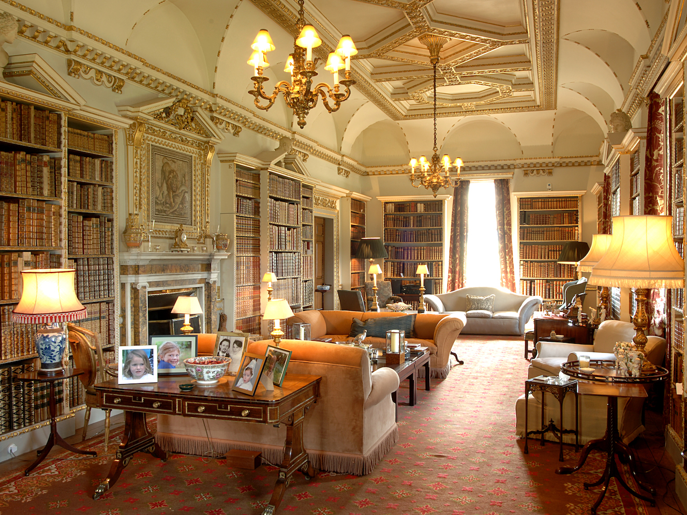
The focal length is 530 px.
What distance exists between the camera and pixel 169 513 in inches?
131

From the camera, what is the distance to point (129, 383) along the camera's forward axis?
3.61m

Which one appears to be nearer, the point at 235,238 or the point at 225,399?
the point at 225,399

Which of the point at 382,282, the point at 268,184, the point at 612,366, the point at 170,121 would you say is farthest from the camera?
the point at 382,282

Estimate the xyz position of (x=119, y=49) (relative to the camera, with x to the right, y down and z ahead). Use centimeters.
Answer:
(-224, -208, 534)

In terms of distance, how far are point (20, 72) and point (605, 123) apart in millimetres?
9466

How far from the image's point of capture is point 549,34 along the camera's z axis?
6896mm

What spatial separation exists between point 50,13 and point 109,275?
2418 millimetres

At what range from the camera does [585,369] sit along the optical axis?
378 centimetres

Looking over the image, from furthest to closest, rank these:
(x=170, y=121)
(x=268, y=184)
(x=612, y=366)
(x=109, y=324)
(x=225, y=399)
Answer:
1. (x=268, y=184)
2. (x=170, y=121)
3. (x=109, y=324)
4. (x=612, y=366)
5. (x=225, y=399)

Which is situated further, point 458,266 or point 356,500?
point 458,266

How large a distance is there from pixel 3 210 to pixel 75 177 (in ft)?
2.62

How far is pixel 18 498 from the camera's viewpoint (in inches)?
140

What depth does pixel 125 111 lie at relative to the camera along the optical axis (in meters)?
5.51

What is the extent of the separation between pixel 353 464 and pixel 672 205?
3231 mm

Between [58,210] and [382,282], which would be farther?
[382,282]

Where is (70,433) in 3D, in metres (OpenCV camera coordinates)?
(-2.47, 1.60, 4.84)

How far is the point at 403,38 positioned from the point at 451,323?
12.8 feet

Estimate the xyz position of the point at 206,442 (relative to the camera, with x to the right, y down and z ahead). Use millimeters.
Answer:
(-1121, 1519, 4371)

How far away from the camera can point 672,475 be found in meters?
3.90

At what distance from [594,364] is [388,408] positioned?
167 cm

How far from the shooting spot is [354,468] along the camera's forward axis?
154 inches

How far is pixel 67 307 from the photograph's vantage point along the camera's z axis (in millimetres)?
4093
